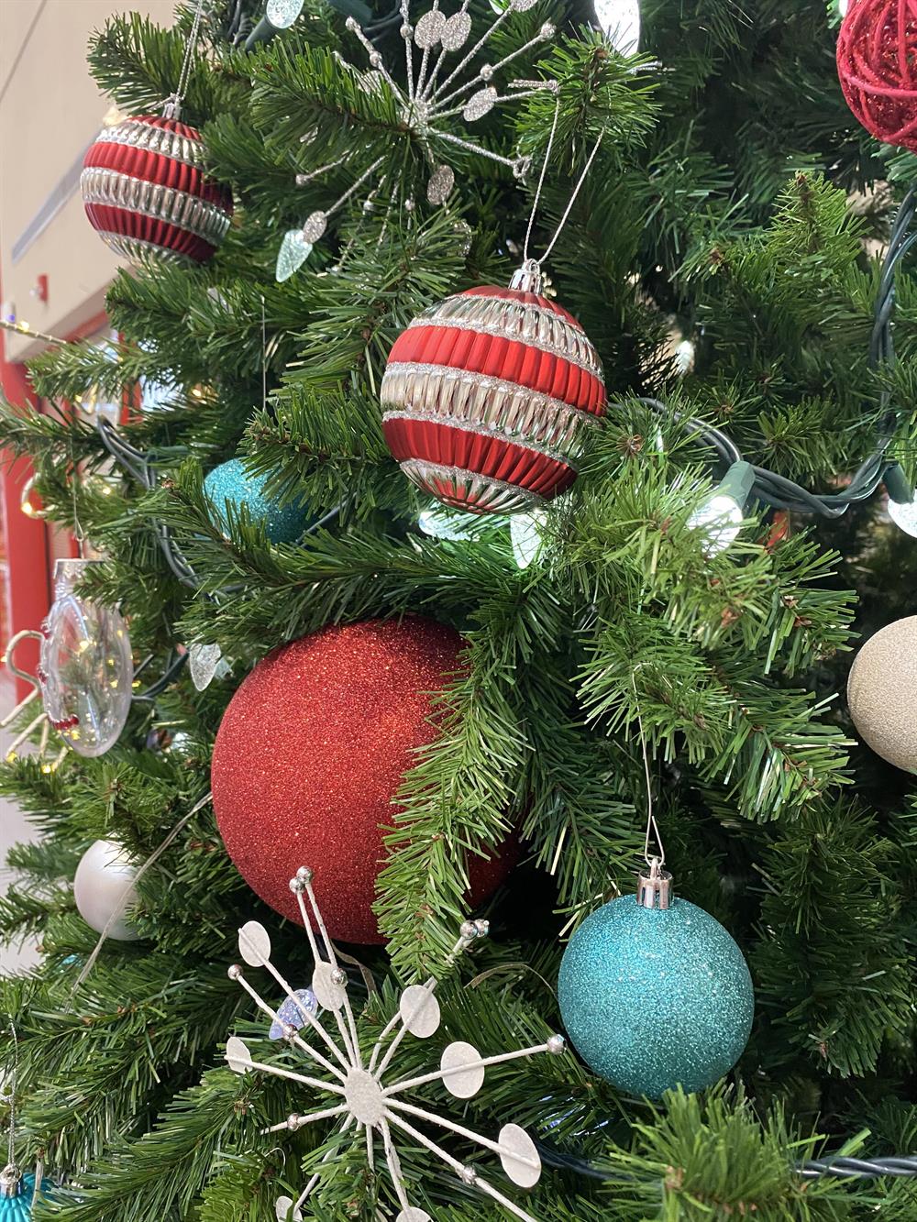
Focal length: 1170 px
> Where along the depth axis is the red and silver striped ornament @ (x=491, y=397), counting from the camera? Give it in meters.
0.412 meters
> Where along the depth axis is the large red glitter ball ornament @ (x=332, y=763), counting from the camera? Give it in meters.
0.464 meters
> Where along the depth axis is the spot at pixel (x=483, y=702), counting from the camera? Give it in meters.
0.455 meters
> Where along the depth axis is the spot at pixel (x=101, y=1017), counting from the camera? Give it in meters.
0.556 meters
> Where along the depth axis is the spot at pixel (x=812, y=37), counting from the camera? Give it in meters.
0.533 meters
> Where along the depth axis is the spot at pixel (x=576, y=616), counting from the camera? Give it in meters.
0.484 meters
